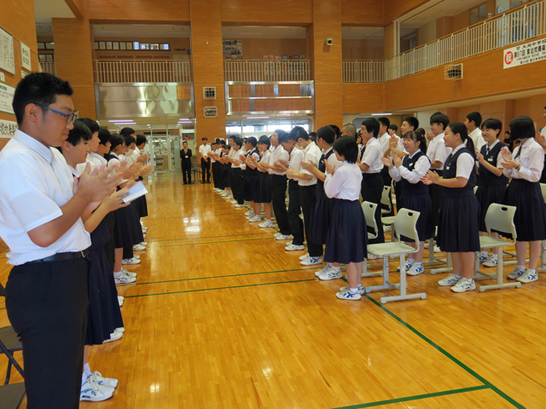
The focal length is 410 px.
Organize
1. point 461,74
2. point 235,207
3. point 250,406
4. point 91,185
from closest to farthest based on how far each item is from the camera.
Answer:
point 91,185 < point 250,406 < point 235,207 < point 461,74

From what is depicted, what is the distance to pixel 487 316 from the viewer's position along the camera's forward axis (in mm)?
3570

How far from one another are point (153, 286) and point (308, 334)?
84.0 inches

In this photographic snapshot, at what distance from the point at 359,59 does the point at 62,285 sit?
21.7 meters

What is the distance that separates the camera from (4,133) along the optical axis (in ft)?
20.0

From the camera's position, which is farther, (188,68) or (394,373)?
(188,68)

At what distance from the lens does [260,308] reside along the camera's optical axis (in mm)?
4004

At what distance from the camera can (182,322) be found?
12.2ft

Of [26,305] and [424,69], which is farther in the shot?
[424,69]

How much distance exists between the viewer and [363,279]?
15.6 ft

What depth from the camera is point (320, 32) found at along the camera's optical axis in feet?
56.2

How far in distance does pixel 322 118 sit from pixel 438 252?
1263 cm

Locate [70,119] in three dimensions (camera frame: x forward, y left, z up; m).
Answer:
(1.77, 0.87, 0.36)

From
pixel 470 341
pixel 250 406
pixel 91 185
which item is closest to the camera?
pixel 91 185

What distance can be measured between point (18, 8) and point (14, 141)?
7.06 meters

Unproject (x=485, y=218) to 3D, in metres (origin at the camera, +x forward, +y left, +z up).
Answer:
(4.64, -2.38, -0.16)

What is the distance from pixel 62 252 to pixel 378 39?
2217cm

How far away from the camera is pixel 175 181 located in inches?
711

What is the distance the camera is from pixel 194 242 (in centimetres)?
682

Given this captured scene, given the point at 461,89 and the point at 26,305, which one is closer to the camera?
the point at 26,305

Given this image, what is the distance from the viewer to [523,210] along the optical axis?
4.40m

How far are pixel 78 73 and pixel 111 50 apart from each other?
4194 mm

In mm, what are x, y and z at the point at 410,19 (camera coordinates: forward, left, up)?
(17250, -5748, 7741)
